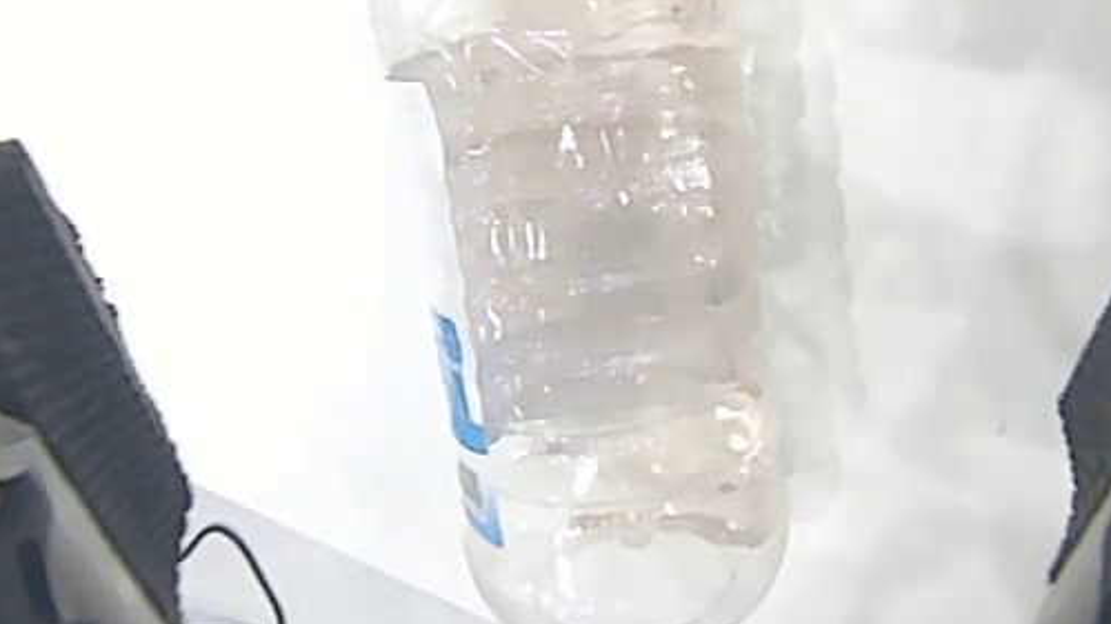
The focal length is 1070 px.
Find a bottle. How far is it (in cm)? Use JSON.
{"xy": [558, 3], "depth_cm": 17.0}
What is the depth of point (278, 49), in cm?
25.9
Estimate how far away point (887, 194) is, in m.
0.219
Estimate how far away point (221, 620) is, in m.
1.250
